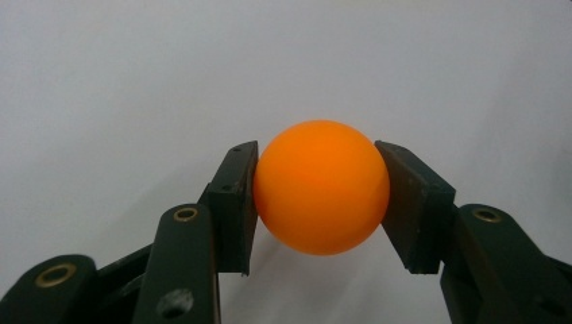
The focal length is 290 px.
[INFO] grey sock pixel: grey sock not found
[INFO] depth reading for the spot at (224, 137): 15.5 cm
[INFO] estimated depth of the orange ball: 8.1 cm
